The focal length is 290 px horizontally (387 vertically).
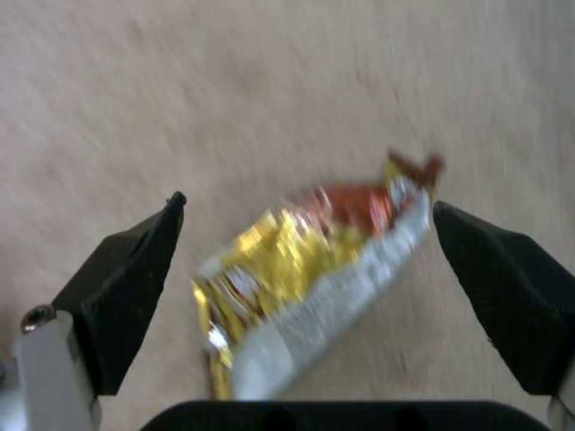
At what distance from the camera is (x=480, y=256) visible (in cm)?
9.7

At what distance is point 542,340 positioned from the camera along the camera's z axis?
74 millimetres

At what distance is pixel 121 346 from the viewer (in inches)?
3.24

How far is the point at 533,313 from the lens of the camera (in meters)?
0.076

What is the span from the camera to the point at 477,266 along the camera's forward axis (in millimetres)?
99

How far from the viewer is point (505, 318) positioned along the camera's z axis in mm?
86

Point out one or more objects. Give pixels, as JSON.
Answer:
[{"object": "shiny yellow-and-red snack wrapper", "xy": [312, 269]}]

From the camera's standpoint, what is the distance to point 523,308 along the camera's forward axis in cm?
7.9

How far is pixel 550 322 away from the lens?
7.1 cm
